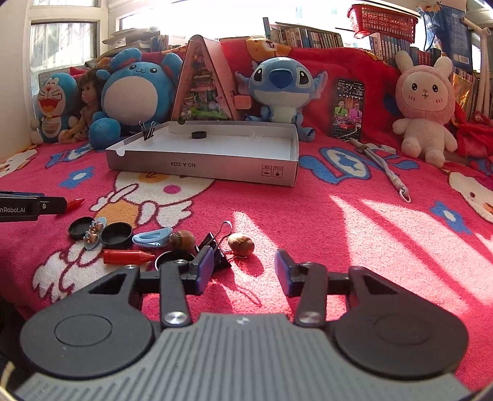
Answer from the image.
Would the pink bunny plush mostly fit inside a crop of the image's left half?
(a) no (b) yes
(a)
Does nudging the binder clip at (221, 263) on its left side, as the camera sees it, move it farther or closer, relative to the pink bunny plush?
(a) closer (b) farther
(a)
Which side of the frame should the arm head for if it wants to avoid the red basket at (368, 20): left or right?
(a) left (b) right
(a)
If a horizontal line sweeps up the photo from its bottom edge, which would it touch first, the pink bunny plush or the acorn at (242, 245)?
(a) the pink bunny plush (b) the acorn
(b)
